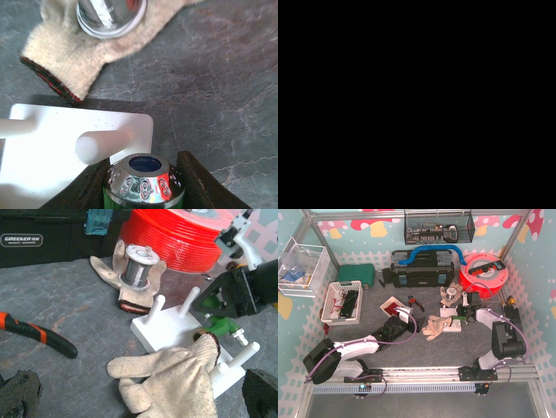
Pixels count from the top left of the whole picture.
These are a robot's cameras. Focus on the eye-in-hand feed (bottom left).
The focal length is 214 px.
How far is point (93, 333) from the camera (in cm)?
31.5
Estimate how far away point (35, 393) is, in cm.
9.2
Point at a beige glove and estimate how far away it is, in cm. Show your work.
Pixel: (175, 388)
Edge pixels: (118, 388), (212, 388)
Span in the image = 212 - 118 = 94 px
Actual span: about 11.0 cm
Depth = focal length * actual span / span in the image = 214 * 11.0 / 94 = 25.0 cm
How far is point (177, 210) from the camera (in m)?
0.452
